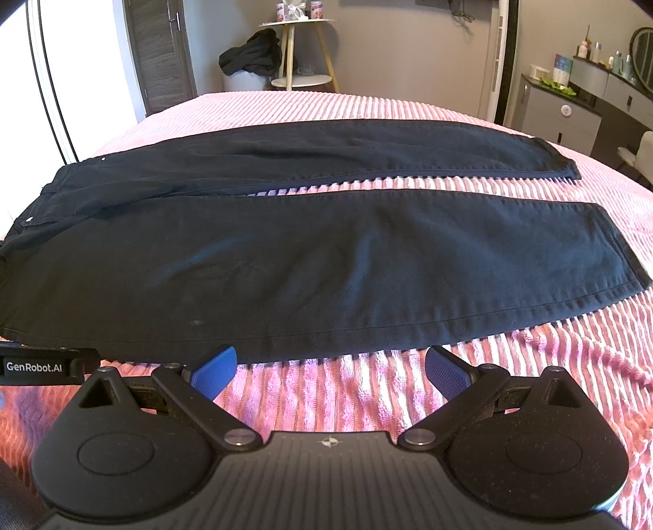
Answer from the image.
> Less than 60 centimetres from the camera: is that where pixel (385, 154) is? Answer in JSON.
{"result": true}
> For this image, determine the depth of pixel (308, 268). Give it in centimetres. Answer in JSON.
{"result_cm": 24.9}
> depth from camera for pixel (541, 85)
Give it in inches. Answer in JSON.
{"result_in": 38.2}
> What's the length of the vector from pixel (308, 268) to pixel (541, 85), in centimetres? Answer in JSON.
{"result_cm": 154.7}
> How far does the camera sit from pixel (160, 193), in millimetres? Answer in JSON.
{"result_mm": 343}
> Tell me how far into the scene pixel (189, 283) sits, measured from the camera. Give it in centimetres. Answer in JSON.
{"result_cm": 24.2}
